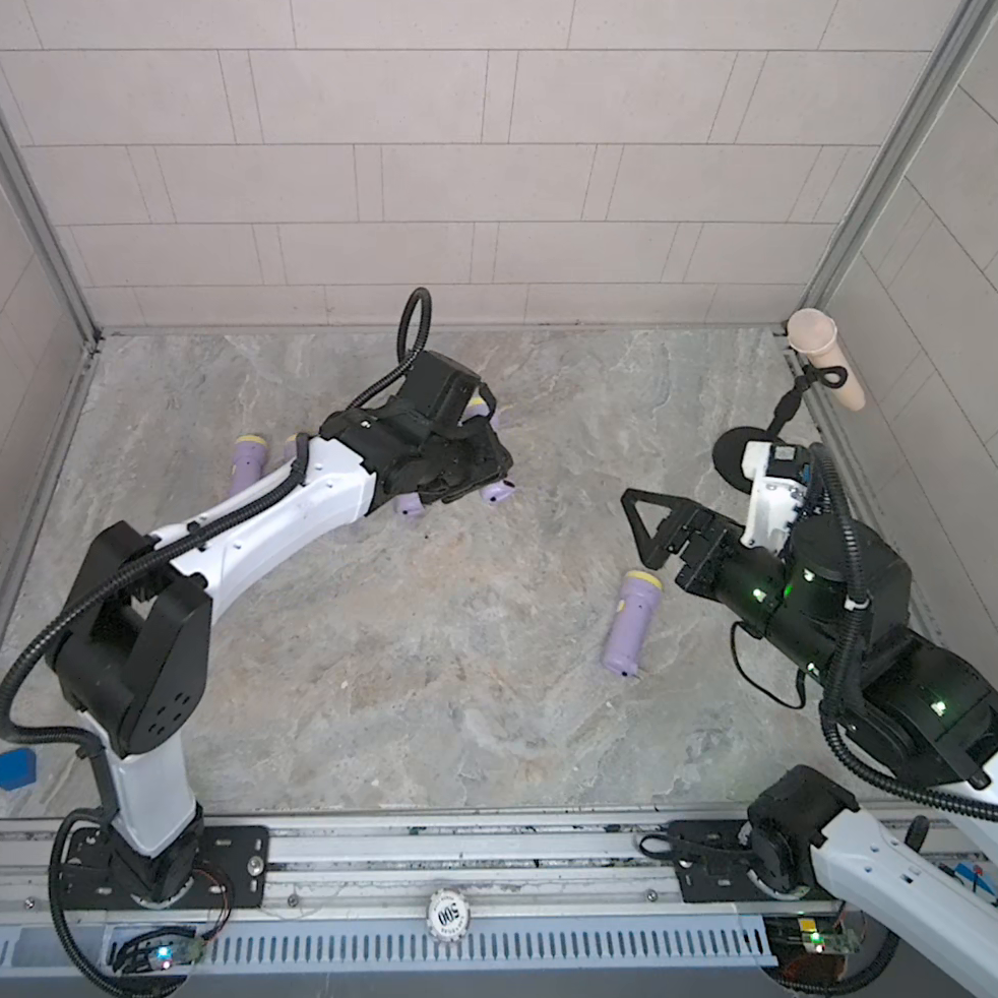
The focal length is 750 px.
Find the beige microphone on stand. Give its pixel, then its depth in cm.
(812, 331), 82.3 cm
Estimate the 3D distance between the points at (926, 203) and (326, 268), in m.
0.820
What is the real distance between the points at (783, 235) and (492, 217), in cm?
43.4
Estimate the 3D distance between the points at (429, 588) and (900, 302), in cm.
74.6
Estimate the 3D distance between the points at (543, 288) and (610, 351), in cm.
14.6
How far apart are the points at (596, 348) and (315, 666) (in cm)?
64.5
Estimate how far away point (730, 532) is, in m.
0.589
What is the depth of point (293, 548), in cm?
54.7
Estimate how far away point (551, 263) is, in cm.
116.5
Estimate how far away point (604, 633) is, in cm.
89.0
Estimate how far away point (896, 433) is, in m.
1.023
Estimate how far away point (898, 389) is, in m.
1.018
